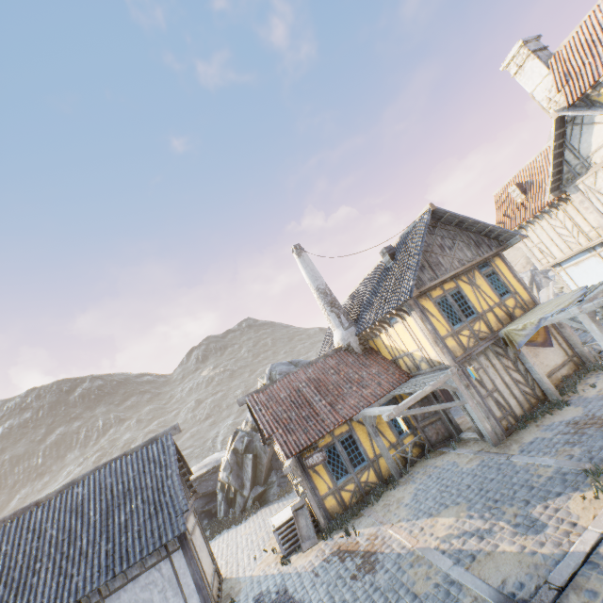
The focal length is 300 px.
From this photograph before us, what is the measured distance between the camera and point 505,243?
13.8 meters

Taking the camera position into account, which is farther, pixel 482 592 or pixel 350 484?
pixel 350 484

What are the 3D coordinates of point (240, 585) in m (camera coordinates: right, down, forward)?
(-2.17, 10.16, 10.78)

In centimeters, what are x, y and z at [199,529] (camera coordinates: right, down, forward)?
(-405, 905, 1194)

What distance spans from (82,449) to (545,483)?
94439mm

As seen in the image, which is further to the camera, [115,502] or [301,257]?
[301,257]

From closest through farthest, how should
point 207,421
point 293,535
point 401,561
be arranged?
point 401,561, point 293,535, point 207,421

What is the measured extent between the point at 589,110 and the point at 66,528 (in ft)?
83.1

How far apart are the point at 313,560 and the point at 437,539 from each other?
4427mm

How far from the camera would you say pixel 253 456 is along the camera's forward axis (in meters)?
19.4

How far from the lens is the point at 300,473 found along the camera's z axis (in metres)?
11.5

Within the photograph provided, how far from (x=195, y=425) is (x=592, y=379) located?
2718 inches

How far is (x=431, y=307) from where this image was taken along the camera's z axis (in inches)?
472

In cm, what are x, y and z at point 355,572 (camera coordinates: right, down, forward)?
(148, 741, 825)

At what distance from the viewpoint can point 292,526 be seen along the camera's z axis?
1186 centimetres

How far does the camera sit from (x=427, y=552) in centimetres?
753

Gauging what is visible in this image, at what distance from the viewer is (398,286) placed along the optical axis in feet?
40.4

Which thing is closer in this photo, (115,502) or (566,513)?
(566,513)

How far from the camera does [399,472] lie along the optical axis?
12094mm

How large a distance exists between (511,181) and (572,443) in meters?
17.7

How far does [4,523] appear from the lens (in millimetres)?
10266

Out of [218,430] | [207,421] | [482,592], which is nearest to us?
[482,592]

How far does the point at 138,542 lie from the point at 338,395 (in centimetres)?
857
